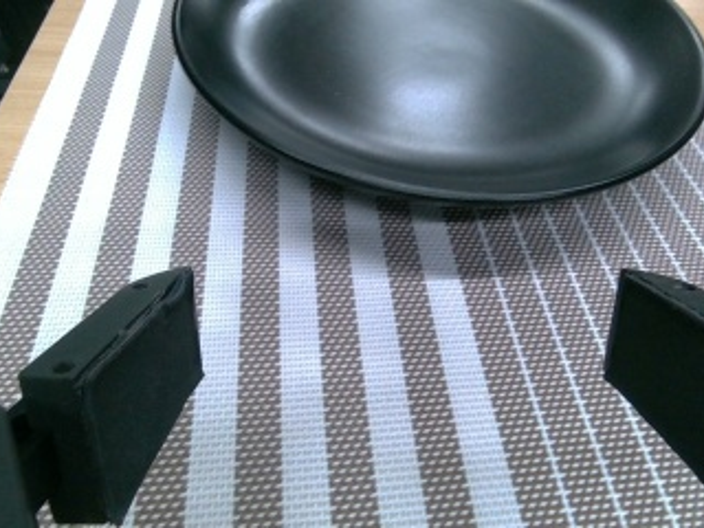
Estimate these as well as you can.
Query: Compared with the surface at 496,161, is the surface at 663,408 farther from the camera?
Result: No.
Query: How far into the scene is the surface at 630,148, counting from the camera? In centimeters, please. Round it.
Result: 16
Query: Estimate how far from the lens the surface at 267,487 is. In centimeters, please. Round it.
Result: 11
